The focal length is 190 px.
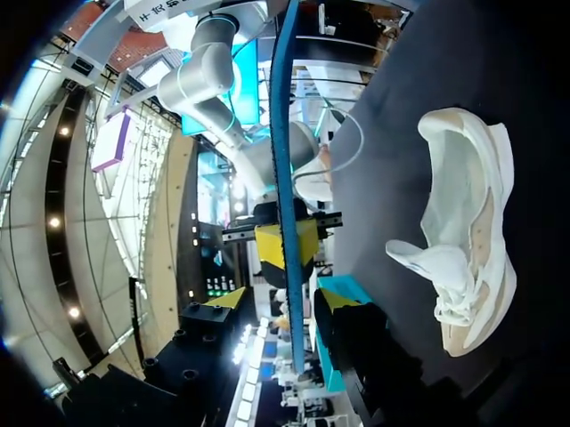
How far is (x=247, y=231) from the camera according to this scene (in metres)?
0.205

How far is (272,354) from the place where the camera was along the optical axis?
5.187 meters

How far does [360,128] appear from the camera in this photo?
533 millimetres

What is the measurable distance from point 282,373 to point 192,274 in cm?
470.6

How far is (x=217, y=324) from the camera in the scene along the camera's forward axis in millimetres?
68

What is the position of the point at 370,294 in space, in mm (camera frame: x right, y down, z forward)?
(272, 239, 506)

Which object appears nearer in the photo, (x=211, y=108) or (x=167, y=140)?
(x=211, y=108)

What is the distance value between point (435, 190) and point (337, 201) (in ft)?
2.607

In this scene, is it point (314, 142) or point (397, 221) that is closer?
point (314, 142)

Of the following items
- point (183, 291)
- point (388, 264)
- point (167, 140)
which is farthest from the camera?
point (183, 291)

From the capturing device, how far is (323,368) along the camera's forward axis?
1.676ft

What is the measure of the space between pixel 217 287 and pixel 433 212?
7820 millimetres

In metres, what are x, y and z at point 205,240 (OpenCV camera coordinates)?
(-2.936, 0.853, 6.640)

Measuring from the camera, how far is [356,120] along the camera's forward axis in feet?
1.822

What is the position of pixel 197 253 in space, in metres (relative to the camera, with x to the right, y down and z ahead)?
(-3.292, 1.378, 6.597)

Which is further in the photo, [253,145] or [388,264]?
[388,264]

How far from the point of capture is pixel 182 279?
18.749ft

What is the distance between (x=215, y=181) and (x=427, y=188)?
265.24 inches

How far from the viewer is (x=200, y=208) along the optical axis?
642.8 centimetres

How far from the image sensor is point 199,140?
5.778m

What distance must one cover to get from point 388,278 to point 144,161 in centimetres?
601.5

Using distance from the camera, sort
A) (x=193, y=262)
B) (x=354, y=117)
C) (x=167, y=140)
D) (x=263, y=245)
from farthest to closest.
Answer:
(x=193, y=262)
(x=167, y=140)
(x=354, y=117)
(x=263, y=245)

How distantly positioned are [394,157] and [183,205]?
687.2 cm
